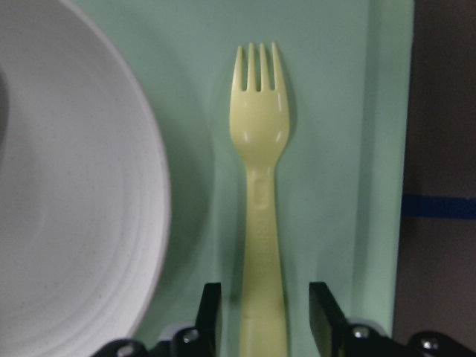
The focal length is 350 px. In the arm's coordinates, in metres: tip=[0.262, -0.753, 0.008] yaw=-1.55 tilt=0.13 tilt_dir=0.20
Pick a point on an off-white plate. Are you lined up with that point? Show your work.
Off-white plate: pixel (85, 187)
Going straight down, the gripper lands at: (265, 303)
Error right in the image ≈ -0.082 m
Error up in the image ≈ 0.056 m
Image right, in the arm's axes = (cos(yaw), sin(yaw)) = (cos(-1.55), sin(-1.55)) = (0.021, -1.000)
Image up, in the arm's axes = (-sin(yaw), cos(yaw)) = (1.000, 0.021)
Move = error right × image right + error up × image up = -0.082 × (0.021, -1.000) + 0.056 × (1.000, 0.021) = (0.054, 0.083) m
Target = tip + move = (0.262, -0.753) + (0.054, 0.083) = (0.316, -0.670) m
Distance to move = √(0.054² + 0.083²) = 0.099 m
Lined up (within 0.02 m)? 0.099 ≥ 0.02, so no
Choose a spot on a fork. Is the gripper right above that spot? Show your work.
Fork: pixel (258, 111)
Going straight down, the gripper lands at: (265, 303)
Error right in the image ≈ 0.000 m
Error up in the image ≈ 0.089 m
Image right, in the arm's axes = (cos(yaw), sin(yaw)) = (cos(-1.55), sin(-1.55)) = (0.021, -1.000)
Image up, in the arm's axes = (-sin(yaw), cos(yaw)) = (1.000, 0.021)
Move = error right × image right + error up × image up = 0.000 × (0.021, -1.000) + 0.089 × (1.000, 0.021) = (0.089, 0.002) m
Target = tip + move = (0.262, -0.753) + (0.089, 0.002) = (0.351, -0.751) m
Distance to move = √(0.089² + 0.002²) = 0.089 m
Lined up (within 0.02 m)? 0.089 ≥ 0.02, so no
